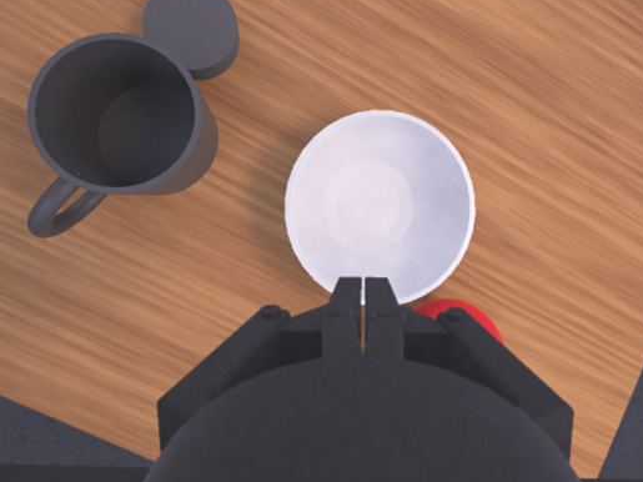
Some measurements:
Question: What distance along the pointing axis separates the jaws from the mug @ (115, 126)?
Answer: ~15.9 cm

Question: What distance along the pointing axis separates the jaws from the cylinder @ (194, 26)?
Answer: ~16.1 cm

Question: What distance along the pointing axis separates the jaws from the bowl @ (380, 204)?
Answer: ~18.3 cm

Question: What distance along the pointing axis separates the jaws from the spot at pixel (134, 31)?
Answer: ~17.8 cm

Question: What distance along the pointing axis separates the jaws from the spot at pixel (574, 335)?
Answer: ~19.7 cm

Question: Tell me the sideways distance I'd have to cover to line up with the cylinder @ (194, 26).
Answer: left: 10.0 cm

